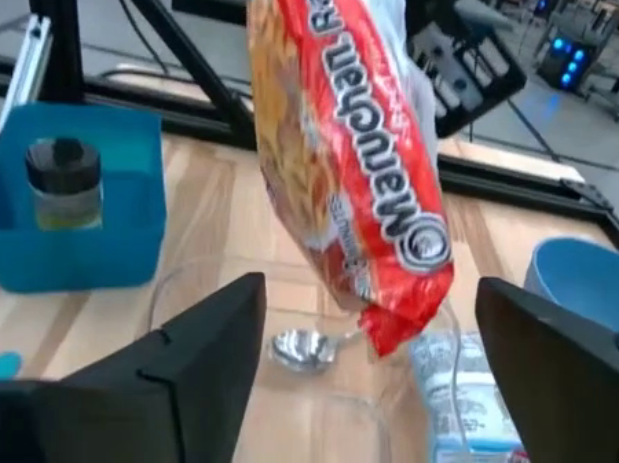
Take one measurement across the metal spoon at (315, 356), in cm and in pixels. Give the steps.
True size ≈ 3.0 cm
Edges: (315, 331), (315, 373)
Size in pixels = 373 - 331 = 42 px
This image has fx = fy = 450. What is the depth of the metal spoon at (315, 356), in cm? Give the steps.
Depth = focal length × true size / size in pixels = 450 × 3.0 / 42 = 32.1 cm
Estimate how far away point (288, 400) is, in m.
0.31
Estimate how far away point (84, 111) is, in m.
0.42
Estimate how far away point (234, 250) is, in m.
0.42
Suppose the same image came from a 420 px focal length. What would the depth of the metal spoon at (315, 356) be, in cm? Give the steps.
Depth = focal length × true size / size in pixels = 420 × 3.0 / 42 = 30.0 cm
